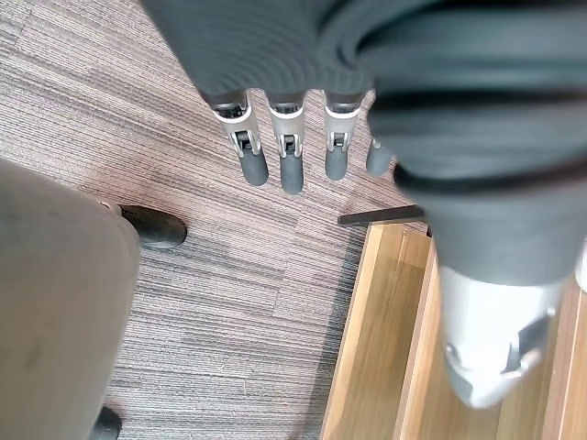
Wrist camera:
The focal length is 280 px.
pixel [134, 314] vs pixel [288, 260] nearer camera = Pixel [134, 314]
nearest pick (pixel [179, 370], pixel [344, 190]) = Pixel [179, 370]
viewer distance to pixel [261, 413] = 0.57 m
pixel [175, 133] observed depth = 0.51 m
